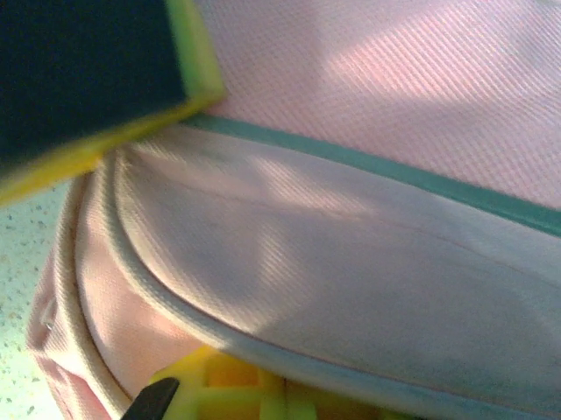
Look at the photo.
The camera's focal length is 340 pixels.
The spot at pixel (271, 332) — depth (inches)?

Around 2.7 in.

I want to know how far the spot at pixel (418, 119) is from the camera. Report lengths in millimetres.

The camera is 78 mm from the spot at pixel (418, 119).

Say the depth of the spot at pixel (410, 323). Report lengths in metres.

The spot at pixel (410, 323) sits about 0.068 m away.

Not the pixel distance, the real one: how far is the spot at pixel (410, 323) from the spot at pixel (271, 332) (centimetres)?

Best guess: 2.8 cm.

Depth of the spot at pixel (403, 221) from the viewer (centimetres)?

Around 7.4 cm.

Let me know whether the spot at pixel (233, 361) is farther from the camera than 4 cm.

Yes

